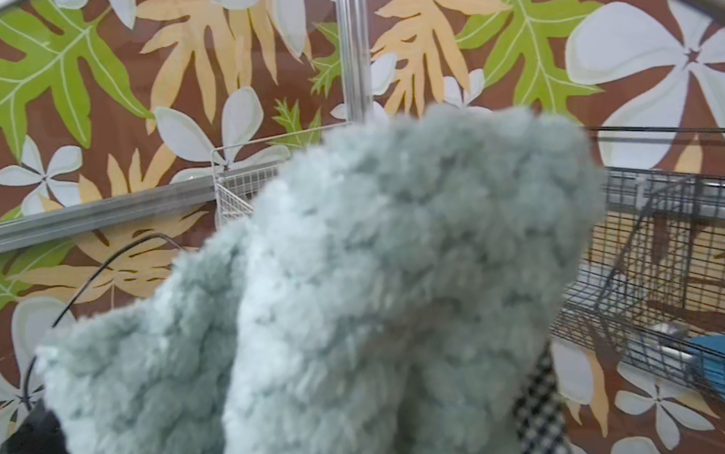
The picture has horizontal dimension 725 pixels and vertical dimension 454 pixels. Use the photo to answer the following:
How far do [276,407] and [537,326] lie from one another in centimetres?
4.1

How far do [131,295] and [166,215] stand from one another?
121 mm

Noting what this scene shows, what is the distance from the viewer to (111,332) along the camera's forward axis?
67mm

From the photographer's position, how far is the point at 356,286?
6.1 centimetres

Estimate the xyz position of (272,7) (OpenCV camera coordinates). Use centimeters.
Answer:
(-14.1, -30.4, 72.6)

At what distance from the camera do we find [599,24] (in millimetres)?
522

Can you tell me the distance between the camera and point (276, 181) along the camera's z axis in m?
0.067

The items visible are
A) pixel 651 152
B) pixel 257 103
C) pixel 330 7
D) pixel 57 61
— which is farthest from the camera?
pixel 330 7

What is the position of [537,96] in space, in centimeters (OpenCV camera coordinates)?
(19.8, -13.7, 59.0)

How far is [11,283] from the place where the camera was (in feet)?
1.789

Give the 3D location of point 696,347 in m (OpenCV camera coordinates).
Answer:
(0.261, 0.092, 0.399)

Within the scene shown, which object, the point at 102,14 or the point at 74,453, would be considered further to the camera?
the point at 102,14

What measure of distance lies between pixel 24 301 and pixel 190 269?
2.125ft

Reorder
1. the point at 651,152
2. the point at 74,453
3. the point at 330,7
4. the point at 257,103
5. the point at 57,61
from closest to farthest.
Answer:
the point at 74,453 → the point at 651,152 → the point at 57,61 → the point at 257,103 → the point at 330,7

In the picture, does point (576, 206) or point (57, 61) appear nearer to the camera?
point (576, 206)

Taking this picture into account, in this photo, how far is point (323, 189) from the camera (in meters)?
0.063

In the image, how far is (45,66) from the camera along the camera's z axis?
543 mm

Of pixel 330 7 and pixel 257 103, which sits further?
pixel 330 7

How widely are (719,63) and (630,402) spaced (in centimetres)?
34.8

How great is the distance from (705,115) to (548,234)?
0.491m

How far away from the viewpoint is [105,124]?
23.43 inches

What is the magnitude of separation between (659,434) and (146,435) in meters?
0.652

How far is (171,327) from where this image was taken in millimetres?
68
